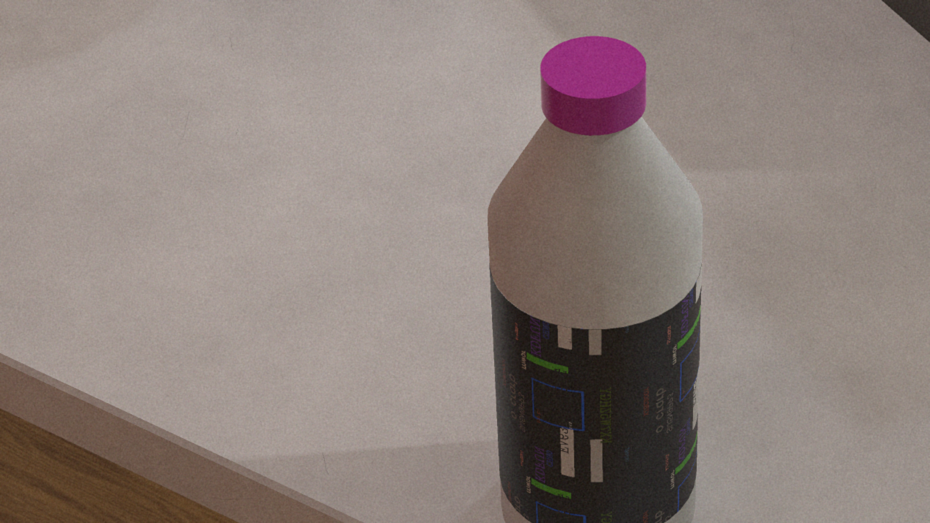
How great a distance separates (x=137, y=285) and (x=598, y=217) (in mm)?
257

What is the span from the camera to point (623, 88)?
0.678m

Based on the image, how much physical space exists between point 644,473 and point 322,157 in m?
0.249

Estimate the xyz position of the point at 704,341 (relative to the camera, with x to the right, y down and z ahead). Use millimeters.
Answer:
(84, 28, 857)

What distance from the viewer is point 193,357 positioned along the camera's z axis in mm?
863

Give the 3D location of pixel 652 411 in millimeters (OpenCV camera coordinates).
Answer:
(57, 45, 736)

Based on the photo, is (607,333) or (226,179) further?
(226,179)

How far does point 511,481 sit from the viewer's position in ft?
2.535

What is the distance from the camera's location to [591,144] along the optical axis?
0.688 metres

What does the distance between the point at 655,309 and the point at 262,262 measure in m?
0.232

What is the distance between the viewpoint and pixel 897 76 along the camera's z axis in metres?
0.971

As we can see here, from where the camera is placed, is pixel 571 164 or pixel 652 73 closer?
pixel 571 164

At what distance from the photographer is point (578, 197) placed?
2.271 ft

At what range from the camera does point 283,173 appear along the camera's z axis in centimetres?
94.1

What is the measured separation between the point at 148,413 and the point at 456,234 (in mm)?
140

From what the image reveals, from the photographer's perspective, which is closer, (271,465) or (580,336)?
(580,336)

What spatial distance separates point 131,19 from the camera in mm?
1025
